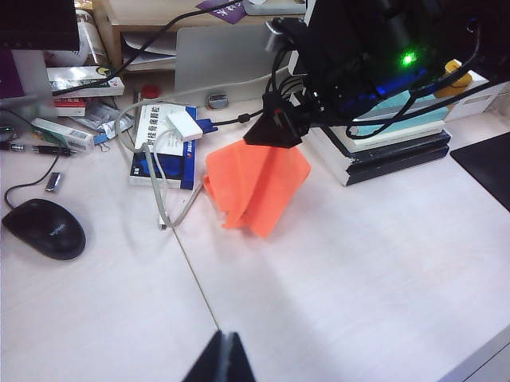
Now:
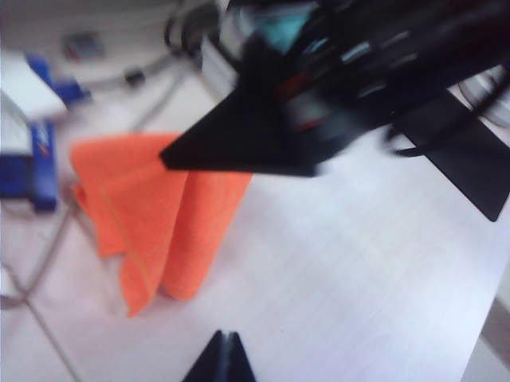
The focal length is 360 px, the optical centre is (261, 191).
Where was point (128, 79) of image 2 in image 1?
[240, 120]
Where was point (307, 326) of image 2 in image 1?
[339, 280]
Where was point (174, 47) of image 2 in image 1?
hidden
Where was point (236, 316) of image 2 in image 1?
[288, 262]
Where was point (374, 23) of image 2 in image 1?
moved
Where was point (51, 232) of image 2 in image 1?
[190, 199]
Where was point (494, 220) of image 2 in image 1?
out of view
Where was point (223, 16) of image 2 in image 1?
hidden
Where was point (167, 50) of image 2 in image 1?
hidden
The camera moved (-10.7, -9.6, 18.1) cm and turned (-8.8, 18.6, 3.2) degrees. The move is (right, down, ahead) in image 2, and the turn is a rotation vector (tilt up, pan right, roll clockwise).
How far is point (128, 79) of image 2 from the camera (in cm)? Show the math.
Same point in image 1: (240, 120)
Lens distortion: small
With the camera's turn undone = (240, 120) rotated by (8.8, -18.6, -3.2) degrees = (106, 56)
Disparity in y = 56 - 79 = -23 px
Pixels from centre = 56 - 191 = -135 px
Depth = (focal length * move down - pixels from centre * move ahead) / disparity = (360 * (-9.6) - (-135) * 18.1) / (-23) = (-3456 - (-2443.5)) / (-23) = -1012.5 / (-23) = 44.0 cm
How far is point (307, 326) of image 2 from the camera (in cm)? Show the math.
Same point in image 1: (339, 280)
Lens distortion: small
With the camera's turn undone = (339, 280) rotated by (8.8, -18.6, -3.2) degrees = (223, 221)
Disparity in y = 221 - 326 = -105 px
Pixels from centre = 221 - 191 = 30 px
Depth = (focal length * move down - pixels from centre * move ahead) / disparity = (360 * (-9.6) - 30 * 18.1) / (-105) = (-3456 - 543) / (-105) = -3999 / (-105) = 38.1 cm
